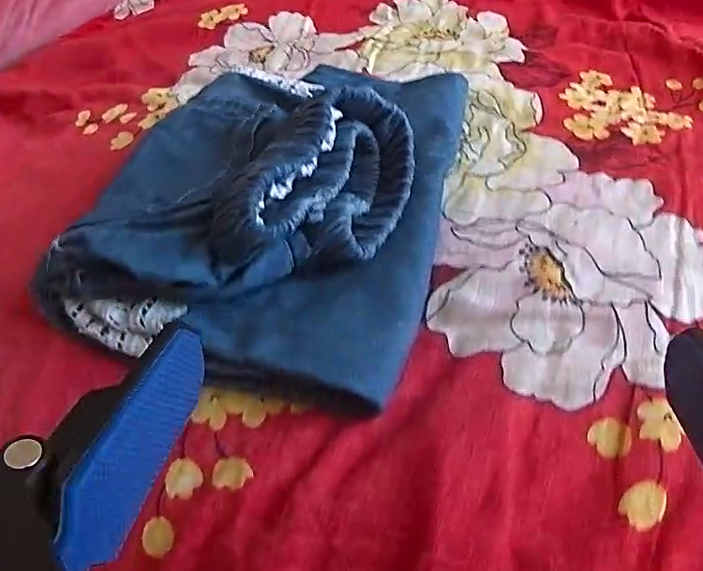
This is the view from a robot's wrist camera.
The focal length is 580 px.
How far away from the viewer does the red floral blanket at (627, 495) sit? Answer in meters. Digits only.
0.177
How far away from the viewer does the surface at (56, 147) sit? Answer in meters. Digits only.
0.421
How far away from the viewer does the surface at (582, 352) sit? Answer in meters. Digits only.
0.221
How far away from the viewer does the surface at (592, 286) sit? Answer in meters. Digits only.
0.241
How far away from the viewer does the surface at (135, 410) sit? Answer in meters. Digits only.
0.094
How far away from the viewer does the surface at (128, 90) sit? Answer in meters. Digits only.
0.453
